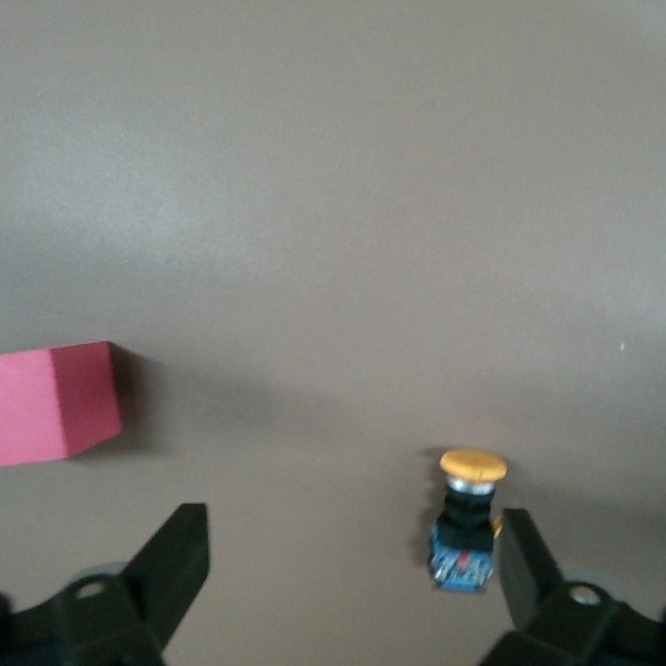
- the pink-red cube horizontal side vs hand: Left
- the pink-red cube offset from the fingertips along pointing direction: 12 cm
